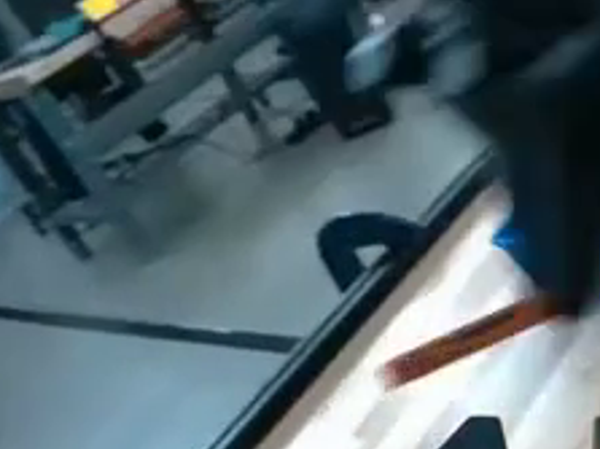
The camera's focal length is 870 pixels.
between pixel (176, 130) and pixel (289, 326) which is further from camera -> pixel (176, 130)
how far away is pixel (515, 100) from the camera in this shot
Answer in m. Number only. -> 0.24
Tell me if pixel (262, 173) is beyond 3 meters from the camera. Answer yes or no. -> yes
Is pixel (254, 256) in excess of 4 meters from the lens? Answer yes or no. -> no
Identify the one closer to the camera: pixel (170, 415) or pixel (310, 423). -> pixel (310, 423)
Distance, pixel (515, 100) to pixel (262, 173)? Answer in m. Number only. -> 3.72
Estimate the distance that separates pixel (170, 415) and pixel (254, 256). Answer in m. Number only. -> 0.83
